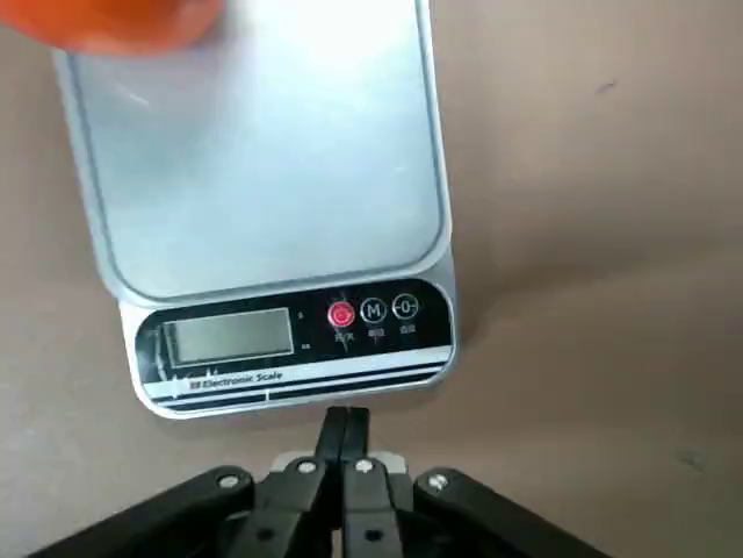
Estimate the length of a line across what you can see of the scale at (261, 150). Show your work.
Physical span ≈ 14.5 cm
Edge pixels: (89, 224), (446, 180)
Span in the image = √((446 − 89)² + (224 − 180)²) = 360 px
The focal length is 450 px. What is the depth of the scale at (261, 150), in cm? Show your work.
Distance from the camera = focal length × physical span ÷ span in the image = 450 × 14.5 ÷ 360 = 18.1 cm
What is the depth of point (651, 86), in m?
0.225
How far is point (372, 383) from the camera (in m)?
0.210
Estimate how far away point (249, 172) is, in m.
0.181
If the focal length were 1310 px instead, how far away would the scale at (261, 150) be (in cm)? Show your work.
Distance from the camera = focal length × physical span ÷ span in the image = 1310 × 14.5 ÷ 360 = 52.8 cm
